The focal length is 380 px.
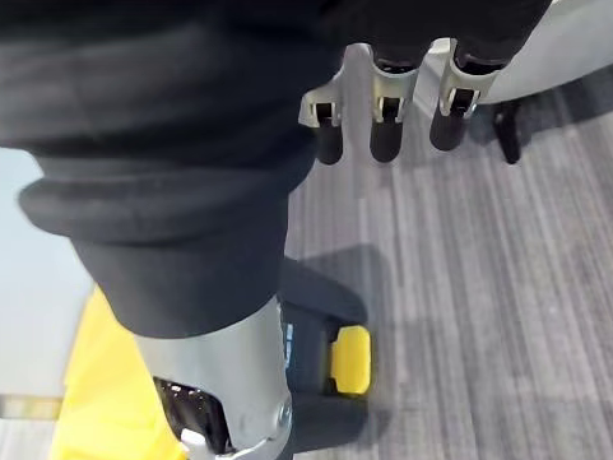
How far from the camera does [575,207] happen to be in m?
0.606

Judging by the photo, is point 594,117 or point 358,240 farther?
point 358,240

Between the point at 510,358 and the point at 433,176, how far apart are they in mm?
395

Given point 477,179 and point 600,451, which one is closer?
point 600,451

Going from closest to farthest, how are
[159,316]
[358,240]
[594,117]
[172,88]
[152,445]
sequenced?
[172,88] → [159,316] → [152,445] → [594,117] → [358,240]

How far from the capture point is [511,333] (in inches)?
23.86

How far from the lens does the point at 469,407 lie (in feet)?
1.996

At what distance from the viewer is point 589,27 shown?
1.459 ft

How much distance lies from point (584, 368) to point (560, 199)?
27.3cm

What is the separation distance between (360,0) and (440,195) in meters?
0.785

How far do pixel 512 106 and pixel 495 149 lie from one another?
0.283 ft

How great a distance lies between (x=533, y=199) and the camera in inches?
25.87

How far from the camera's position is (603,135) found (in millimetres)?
613

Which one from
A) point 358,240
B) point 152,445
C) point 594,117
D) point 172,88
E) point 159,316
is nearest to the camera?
point 172,88

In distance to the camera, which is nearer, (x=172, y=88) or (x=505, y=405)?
(x=172, y=88)

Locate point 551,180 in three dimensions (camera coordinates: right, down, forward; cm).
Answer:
(42.9, -8.7, 64.7)

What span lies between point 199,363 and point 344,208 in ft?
2.987

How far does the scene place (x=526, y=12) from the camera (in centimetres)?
7.6

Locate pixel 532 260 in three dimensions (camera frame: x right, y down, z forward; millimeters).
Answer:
(380, 51, 623)

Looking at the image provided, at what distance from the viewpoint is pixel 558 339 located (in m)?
0.559

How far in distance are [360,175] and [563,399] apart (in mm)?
633

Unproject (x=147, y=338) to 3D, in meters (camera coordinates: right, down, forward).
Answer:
(-0.028, 0.019, 0.070)

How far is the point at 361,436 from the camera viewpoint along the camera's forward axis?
0.720 meters
